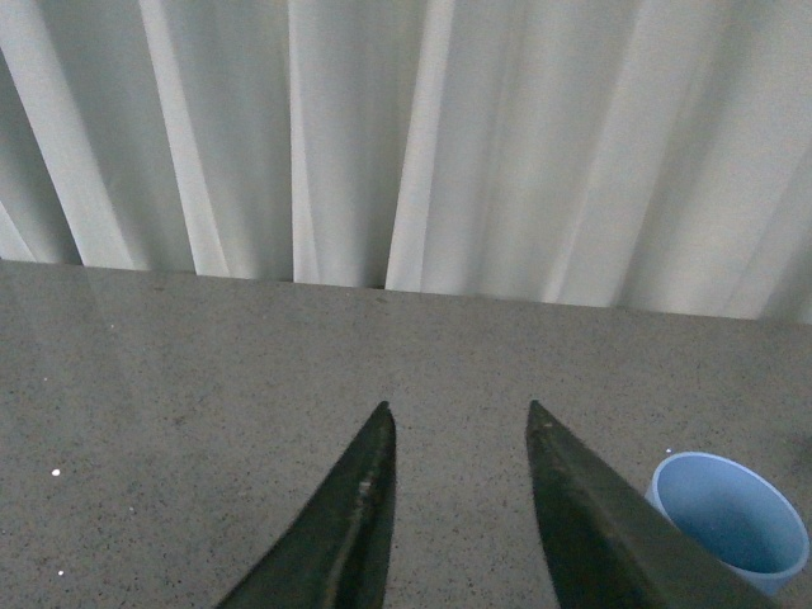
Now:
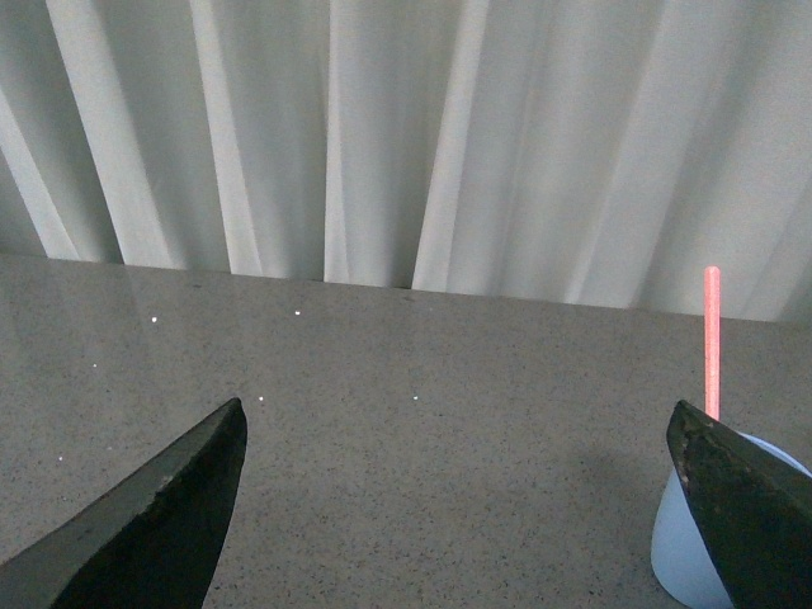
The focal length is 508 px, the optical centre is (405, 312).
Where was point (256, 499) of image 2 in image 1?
[212, 525]
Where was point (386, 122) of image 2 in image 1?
[352, 116]
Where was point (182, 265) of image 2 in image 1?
[144, 266]
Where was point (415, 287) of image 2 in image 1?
[388, 287]
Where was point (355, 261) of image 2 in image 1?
[326, 261]
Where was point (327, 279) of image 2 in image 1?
[297, 280]
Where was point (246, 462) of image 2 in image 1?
[203, 484]
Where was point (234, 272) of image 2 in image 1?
[199, 272]
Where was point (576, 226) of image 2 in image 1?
[554, 224]
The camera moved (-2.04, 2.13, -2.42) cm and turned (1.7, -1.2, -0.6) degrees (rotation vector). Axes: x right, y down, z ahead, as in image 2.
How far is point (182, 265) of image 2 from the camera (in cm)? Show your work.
In image 1: (144, 266)
Lens distortion: small
Corrected for the turn = (144, 266) rotated by (-1.7, 1.2, 0.6) degrees = (158, 279)
Parallax in x = 158 - 182 = -24 px
Pixels from centre = 158 - 405 = -247 px
Depth = (focal length * move right - pixels from centre * move ahead) / parallax = (508 * (-2.04) - (-247) * (-2.42)) / (-24) = (-1036.32 - 597.74) / (-24) = -1634.06 / (-24) = 68.1 cm
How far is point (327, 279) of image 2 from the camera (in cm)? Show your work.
In image 1: (297, 280)
Lens distortion: small
Corrected for the turn = (297, 280) rotated by (-1.7, 1.2, 0.6) degrees = (308, 294)
Parallax in x = 308 - 327 = -19 px
Pixels from centre = 308 - 405 = -97 px
Depth = (focal length * move right - pixels from centre * move ahead) / parallax = (508 * (-2.04) - (-97) * (-2.42)) / (-19) = (-1036.32 - 234.74) / (-19) = -1271.06 / (-19) = 66.9 cm
